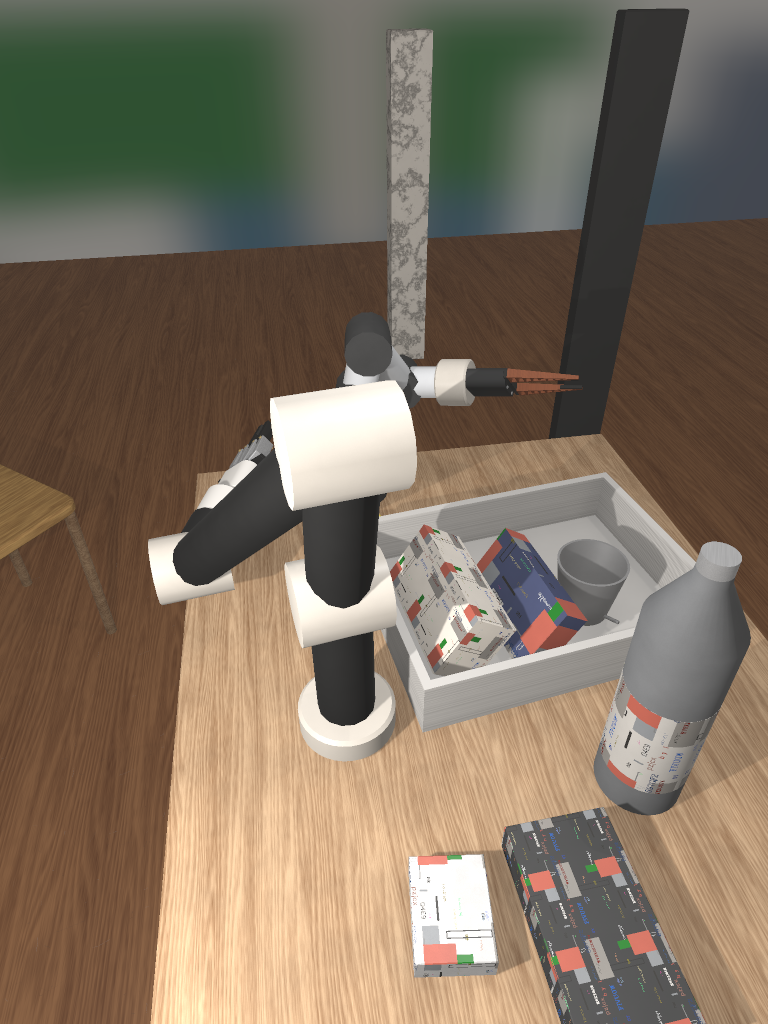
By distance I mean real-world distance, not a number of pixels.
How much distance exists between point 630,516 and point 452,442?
1.808 metres

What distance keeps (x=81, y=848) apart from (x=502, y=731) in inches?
45.66

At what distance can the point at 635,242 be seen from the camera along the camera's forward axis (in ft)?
6.808

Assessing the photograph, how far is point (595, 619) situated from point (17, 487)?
1.499m

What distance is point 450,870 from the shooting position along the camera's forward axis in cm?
62.5

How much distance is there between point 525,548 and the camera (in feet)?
2.886

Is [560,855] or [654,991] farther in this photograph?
[560,855]

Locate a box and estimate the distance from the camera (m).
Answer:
(529, 596), 0.832 m

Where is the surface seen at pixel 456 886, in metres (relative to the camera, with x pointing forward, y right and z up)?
(0.614, 0.065, -0.334)

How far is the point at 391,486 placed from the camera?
501 millimetres

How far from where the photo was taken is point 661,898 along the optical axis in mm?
632

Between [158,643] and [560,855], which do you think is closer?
[560,855]

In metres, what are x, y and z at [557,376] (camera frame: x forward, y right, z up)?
(1.004, 0.253, 0.198)

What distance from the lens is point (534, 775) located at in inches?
28.75

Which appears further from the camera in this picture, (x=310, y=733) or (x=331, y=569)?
(x=310, y=733)

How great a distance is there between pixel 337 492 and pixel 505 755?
0.417 meters

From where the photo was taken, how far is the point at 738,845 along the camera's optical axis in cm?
66.9

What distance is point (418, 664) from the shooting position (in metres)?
0.755
